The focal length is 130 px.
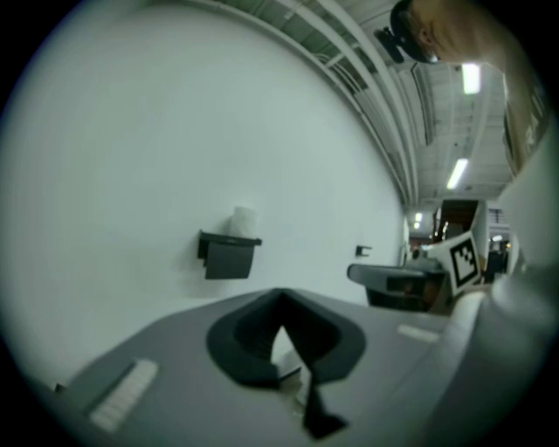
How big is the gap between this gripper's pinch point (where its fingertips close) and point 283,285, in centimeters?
51.8

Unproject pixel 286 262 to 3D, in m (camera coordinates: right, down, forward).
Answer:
(0.027, 0.176, 0.576)

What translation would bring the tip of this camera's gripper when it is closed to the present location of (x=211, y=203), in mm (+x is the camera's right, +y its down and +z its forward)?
(-227, -115, 283)

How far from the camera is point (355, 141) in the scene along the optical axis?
40.58 inches

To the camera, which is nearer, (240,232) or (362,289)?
(240,232)

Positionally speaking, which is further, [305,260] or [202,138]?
[305,260]

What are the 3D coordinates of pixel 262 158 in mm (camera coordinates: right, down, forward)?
(-70, -259, 492)

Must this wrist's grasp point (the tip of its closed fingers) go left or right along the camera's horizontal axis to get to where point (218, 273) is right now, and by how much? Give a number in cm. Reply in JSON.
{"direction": "left", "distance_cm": 17.5}

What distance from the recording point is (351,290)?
1038mm

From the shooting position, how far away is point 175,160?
319 mm

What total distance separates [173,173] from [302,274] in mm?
684

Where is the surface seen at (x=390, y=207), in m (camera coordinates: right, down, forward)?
(1.950, -0.279, 1.915)

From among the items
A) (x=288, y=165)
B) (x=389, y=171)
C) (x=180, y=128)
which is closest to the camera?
(x=180, y=128)

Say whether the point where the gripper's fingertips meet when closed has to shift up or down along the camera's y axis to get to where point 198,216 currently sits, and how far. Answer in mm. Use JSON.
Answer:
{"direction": "up", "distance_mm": 75}

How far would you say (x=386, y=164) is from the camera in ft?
5.997

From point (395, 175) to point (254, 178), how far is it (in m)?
2.781

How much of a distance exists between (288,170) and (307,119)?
39.1 cm

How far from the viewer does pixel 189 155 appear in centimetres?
34.0

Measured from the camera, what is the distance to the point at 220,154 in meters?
0.399

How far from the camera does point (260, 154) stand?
486mm

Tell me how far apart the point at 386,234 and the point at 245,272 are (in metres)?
2.215

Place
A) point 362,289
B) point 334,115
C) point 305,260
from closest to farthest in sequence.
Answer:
point 305,260
point 334,115
point 362,289

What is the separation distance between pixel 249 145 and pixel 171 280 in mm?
542

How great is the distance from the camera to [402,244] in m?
3.197

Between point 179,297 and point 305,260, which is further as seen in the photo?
point 305,260

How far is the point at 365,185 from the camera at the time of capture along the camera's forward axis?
112.6 cm

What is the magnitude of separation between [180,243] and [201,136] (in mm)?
352
